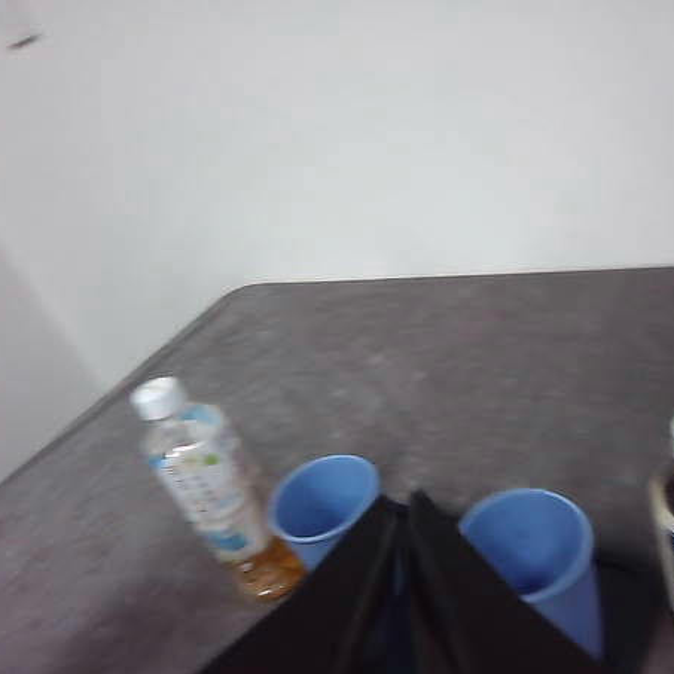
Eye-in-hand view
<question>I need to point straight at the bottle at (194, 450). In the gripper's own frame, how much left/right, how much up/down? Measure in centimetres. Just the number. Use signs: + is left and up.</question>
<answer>14.4, -16.1</answer>
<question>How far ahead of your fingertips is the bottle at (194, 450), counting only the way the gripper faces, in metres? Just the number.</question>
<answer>0.312</answer>
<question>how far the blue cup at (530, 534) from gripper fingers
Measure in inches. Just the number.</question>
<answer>13.3</answer>
